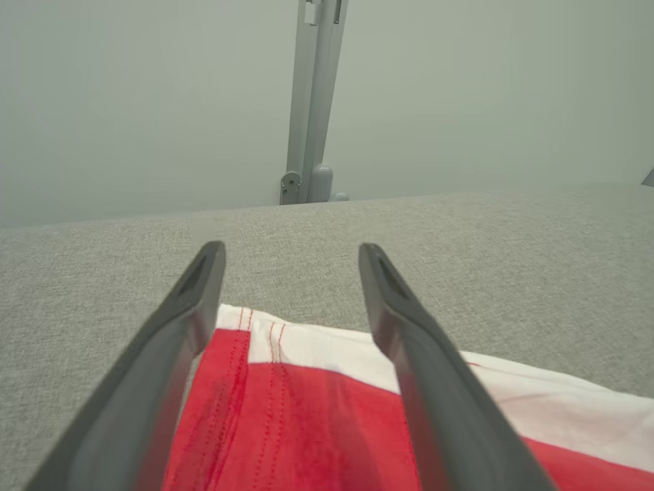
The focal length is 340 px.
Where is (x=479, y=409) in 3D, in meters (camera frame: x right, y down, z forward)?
(0.026, 0.028, 0.062)

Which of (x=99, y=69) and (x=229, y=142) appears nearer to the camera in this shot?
(x=99, y=69)

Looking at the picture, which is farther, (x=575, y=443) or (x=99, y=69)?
(x=99, y=69)

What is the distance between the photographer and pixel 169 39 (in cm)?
40.1

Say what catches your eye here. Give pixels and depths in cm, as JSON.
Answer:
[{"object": "metal post", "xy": [313, 100], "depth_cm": 53.3}, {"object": "garment", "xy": [288, 413], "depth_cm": 13.6}]

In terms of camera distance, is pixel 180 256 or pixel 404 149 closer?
pixel 180 256

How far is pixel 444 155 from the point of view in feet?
2.29

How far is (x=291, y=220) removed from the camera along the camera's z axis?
0.27m

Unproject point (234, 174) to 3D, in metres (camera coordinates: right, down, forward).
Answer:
(-0.156, -0.120, 0.556)

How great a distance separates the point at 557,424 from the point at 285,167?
50.9 centimetres

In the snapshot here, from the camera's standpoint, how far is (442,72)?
582mm

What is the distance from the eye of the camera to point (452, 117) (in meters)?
0.65

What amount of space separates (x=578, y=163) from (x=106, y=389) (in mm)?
1033

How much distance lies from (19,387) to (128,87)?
0.42 m

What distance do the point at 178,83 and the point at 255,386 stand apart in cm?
44.3

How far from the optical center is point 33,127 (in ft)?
1.31

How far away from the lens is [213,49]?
428 mm

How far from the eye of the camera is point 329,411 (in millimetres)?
136
